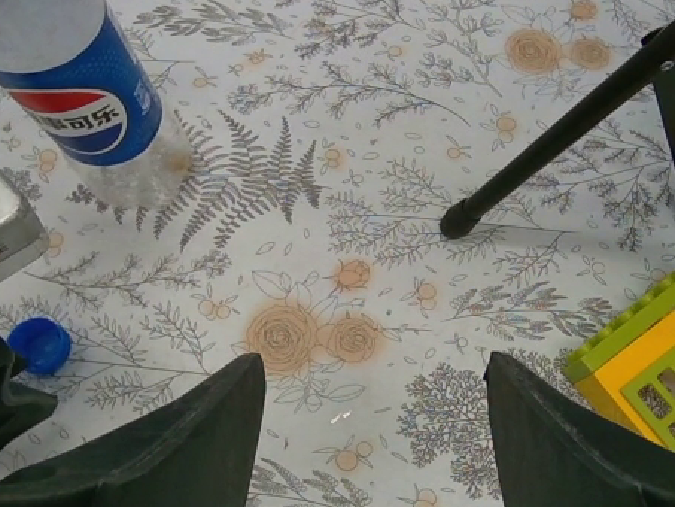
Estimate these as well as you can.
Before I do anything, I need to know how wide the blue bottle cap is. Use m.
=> 0.032 metres
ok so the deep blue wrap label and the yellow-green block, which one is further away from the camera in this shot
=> the yellow-green block
